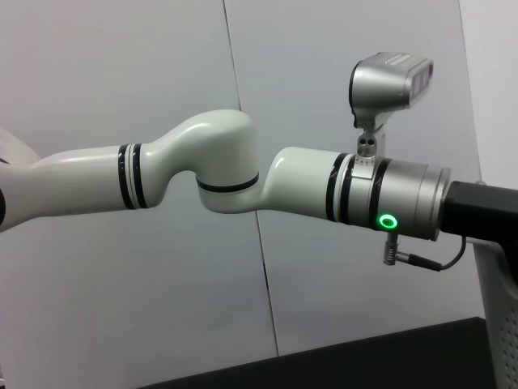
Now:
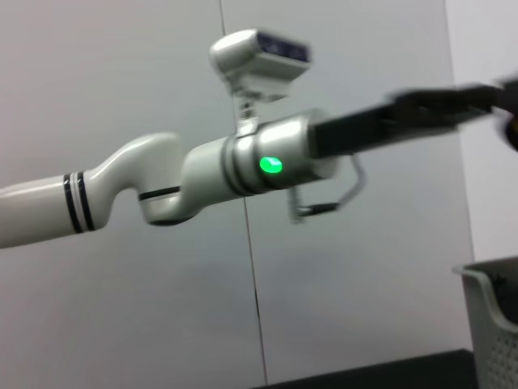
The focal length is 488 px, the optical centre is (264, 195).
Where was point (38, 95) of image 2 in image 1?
[34, 71]
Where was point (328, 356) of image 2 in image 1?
[337, 330]
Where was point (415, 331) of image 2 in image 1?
[425, 303]
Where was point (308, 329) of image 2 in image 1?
[316, 303]
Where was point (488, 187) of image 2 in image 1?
[500, 155]
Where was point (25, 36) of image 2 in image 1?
[19, 11]
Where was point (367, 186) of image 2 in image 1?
hidden
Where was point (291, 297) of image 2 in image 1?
[299, 271]
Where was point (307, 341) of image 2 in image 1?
[315, 315]
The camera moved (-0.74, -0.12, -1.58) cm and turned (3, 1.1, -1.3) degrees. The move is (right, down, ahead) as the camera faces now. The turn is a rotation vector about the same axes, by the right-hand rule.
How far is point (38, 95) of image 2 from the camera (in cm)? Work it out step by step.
Match in image 1: (34, 71)
Lens distortion: small
With the camera's turn undone = (34, 71) rotated by (-3, -1.1, 1.3) degrees = (28, 92)
Disparity in x = 28 - 38 = -10 px
Pixels from centre = 28 - 264 = -236 px
Depth = (focal length * move right - pixels from centre * move ahead) / disparity = (488 * (-0.74) - (-236) * (-1.58)) / (-10) = (-361.12 - 372.88) / (-10) = -734 / (-10) = 73.4 cm
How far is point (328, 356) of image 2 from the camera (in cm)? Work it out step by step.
Match in image 1: (337, 330)
Lens distortion: small
With the camera's turn undone = (337, 330) rotated by (-3, -1.1, 1.3) degrees = (325, 359)
Disparity in x = 325 - 328 = -3 px, too small to triangulate
Estimated depth ~ 78.2 cm
